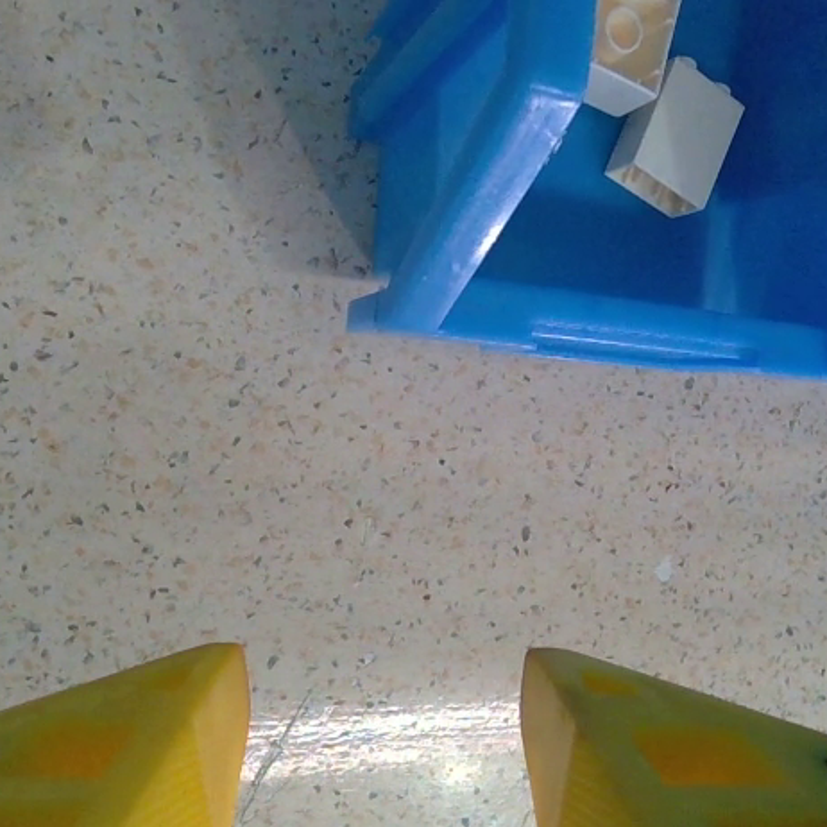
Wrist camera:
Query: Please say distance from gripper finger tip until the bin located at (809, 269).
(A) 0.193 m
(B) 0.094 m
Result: A
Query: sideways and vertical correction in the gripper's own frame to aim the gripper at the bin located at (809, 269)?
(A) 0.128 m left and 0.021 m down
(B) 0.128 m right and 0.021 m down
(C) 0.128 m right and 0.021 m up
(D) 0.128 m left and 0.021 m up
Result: C
